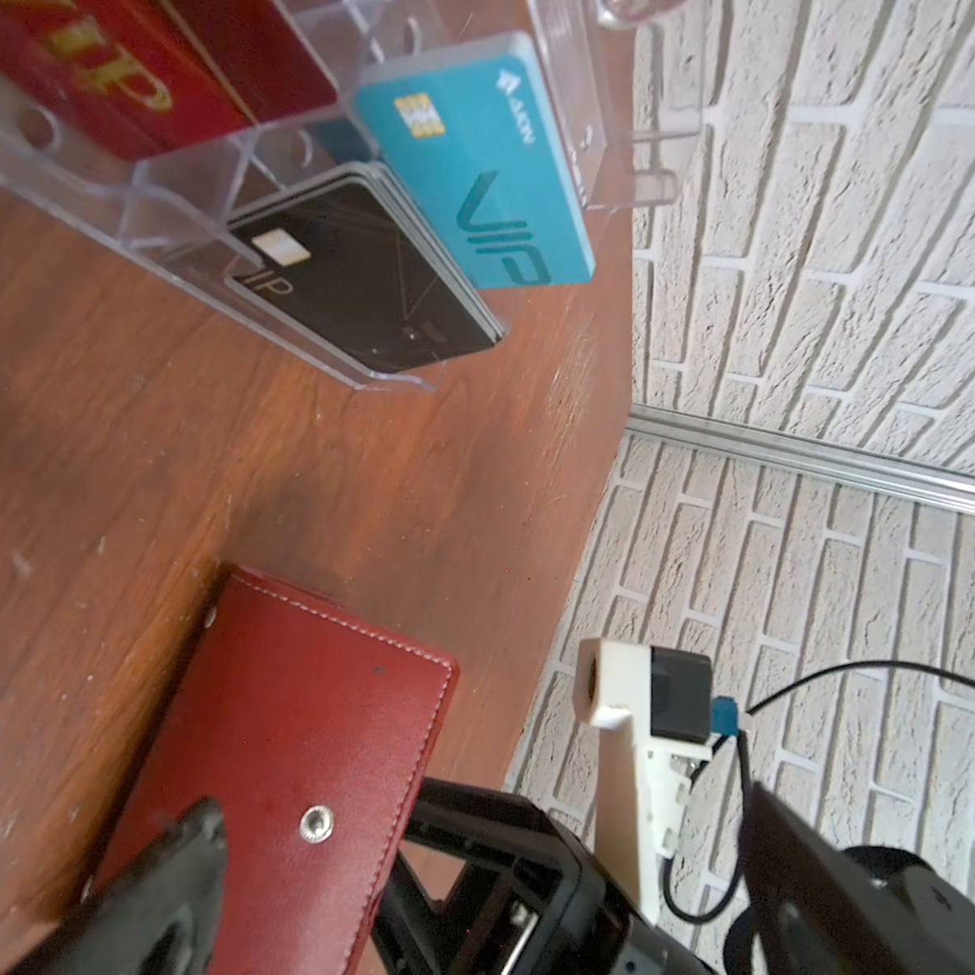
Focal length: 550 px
Vertical direction in the photo, the red cover at (306, 712) to the black VIP card: up.
Best lateral move for the gripper to line up with the red cover at (306, 712): left.
Looking at the gripper, you'd find the black VIP card off to the left in this shot.
